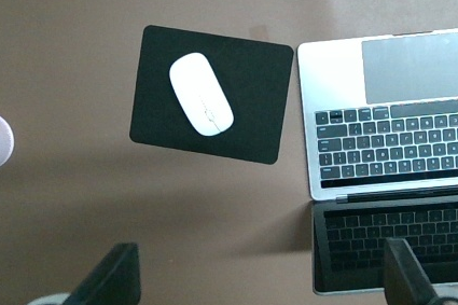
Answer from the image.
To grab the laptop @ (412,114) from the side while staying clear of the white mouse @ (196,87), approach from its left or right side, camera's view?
right

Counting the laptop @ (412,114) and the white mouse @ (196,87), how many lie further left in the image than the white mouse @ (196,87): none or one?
none

